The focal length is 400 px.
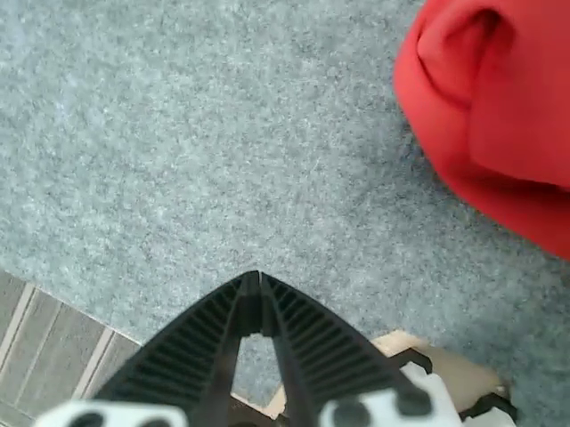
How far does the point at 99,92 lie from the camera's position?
22.3 cm

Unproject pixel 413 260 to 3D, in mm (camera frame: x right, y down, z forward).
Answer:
(71, 25, 219)

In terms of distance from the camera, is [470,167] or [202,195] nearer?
[470,167]

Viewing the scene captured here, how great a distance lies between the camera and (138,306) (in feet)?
0.809

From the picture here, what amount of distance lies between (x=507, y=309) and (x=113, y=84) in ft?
0.813

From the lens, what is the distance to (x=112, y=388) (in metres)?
0.082

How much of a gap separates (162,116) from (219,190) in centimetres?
5.1

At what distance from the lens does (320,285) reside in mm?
230

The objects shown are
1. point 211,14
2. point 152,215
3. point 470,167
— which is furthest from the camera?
point 152,215

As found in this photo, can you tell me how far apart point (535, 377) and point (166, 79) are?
0.263m

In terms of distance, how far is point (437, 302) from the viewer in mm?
223

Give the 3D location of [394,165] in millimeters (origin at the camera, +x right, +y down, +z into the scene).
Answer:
(59, -26, 212)

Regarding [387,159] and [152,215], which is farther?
[152,215]

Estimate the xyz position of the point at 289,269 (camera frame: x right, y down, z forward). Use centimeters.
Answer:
(0.3, 3.2, 23.0)

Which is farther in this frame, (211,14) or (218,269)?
(218,269)

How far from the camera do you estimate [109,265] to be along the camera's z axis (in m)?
0.244

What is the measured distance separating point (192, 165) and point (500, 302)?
18.6 cm

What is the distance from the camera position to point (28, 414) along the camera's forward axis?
1.109 metres

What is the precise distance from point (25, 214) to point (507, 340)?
0.289 m

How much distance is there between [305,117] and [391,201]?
0.064 meters

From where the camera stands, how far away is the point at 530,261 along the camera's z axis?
21.5 centimetres

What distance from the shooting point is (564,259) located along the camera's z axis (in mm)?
213

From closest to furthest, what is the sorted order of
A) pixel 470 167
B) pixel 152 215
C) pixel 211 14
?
1. pixel 470 167
2. pixel 211 14
3. pixel 152 215
